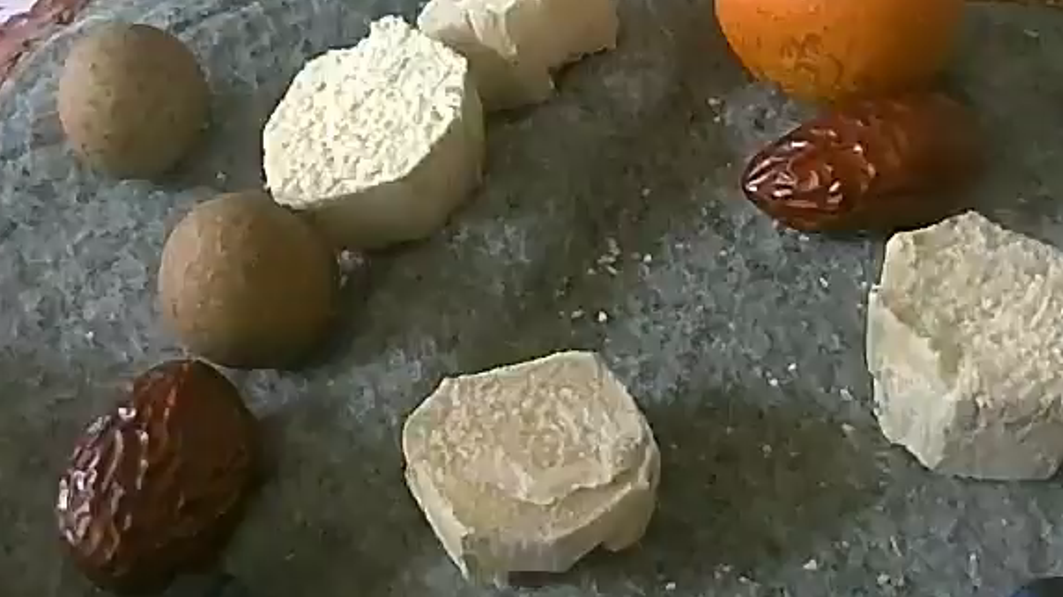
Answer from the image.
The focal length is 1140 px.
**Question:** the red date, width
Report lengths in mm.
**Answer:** 18 mm

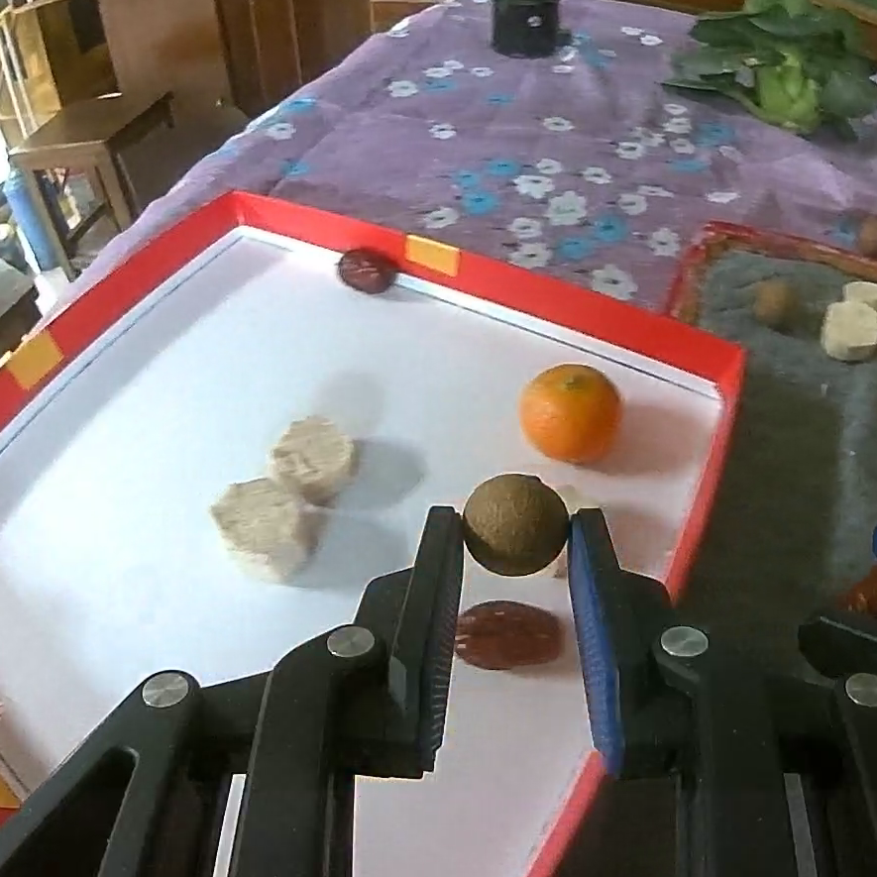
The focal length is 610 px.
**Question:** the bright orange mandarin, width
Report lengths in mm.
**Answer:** 35 mm

